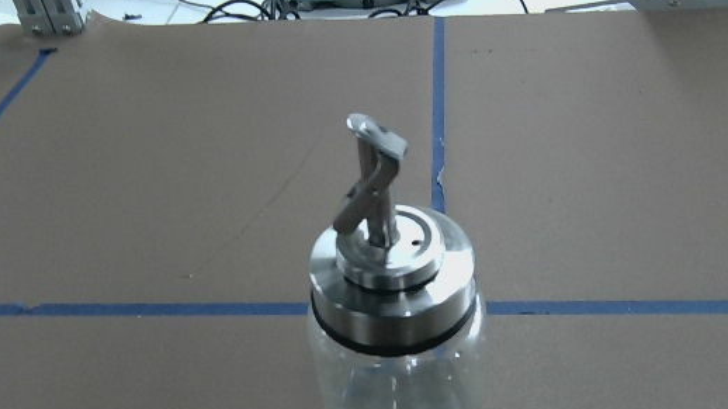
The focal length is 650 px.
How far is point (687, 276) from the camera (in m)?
0.410
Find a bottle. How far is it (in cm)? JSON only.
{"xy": [397, 302], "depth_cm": 18.6}
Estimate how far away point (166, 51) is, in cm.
65.7
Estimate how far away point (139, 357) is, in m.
0.385
